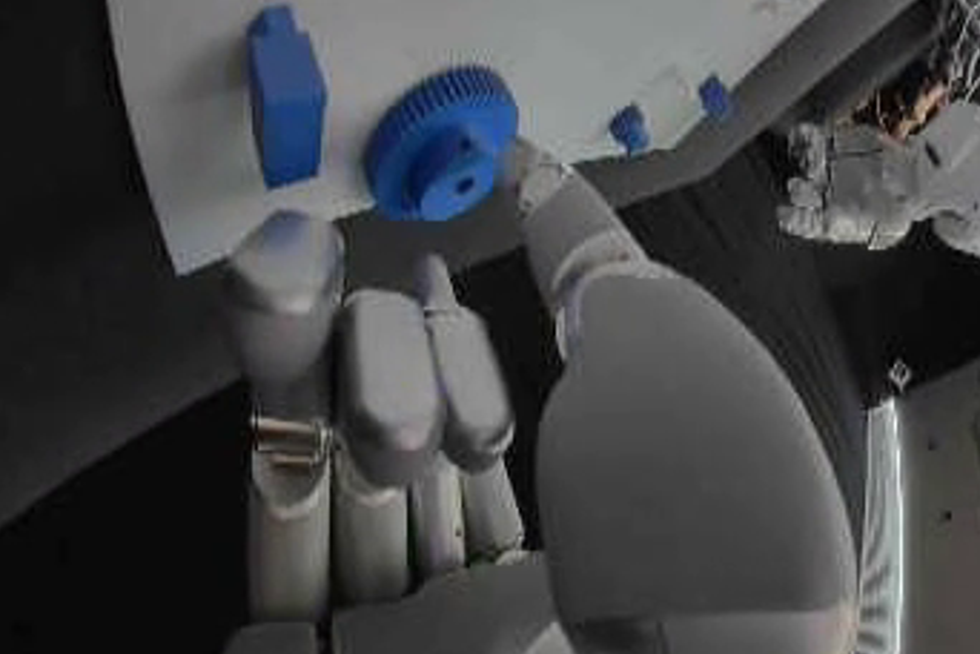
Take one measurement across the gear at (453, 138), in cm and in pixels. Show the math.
Real span ≈ 6.0 cm
Endpoints: (370, 195), (513, 99)
Span in the image = √((513 − 370)² + (195 − 99)²) = 172 px
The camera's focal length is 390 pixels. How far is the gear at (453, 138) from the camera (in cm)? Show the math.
Depth = focal length × real span / span in the image = 390 × 6.0 / 172 = 13.6 cm
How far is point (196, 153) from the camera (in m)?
0.077
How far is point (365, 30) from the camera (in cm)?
8.5
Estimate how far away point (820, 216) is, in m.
0.275
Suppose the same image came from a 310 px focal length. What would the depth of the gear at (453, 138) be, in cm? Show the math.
Depth = focal length × real span / span in the image = 310 × 6.0 / 172 = 10.8 cm
